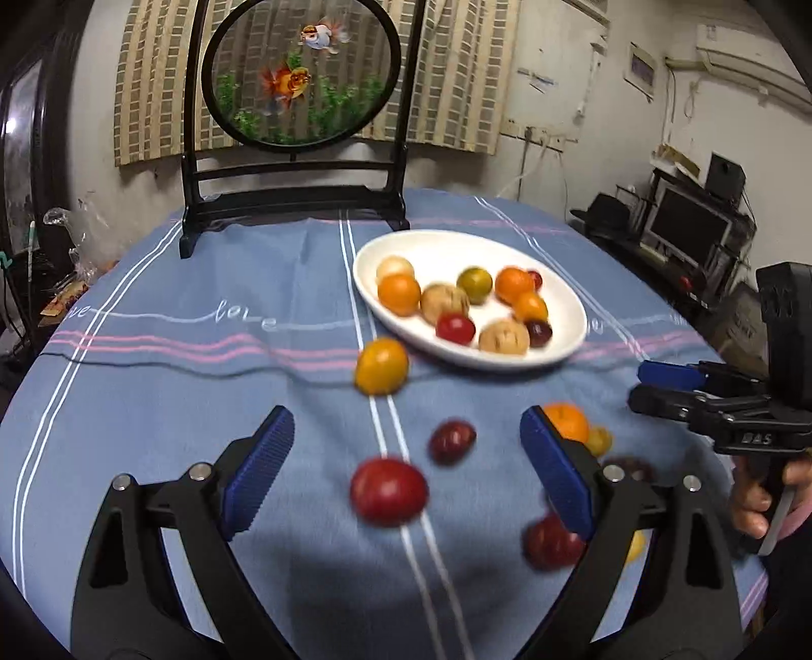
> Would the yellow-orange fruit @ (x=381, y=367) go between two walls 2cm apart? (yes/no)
No.
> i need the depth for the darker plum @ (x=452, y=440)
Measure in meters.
Approximately 0.180m.
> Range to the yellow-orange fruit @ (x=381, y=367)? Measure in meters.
Approximately 0.217m.
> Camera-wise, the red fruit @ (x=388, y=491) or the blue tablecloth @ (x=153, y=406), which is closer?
The red fruit.
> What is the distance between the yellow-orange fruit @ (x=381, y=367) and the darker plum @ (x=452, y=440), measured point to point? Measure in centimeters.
Approximately 7.2cm.
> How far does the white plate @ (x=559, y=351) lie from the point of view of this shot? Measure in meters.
Approximately 0.244m.
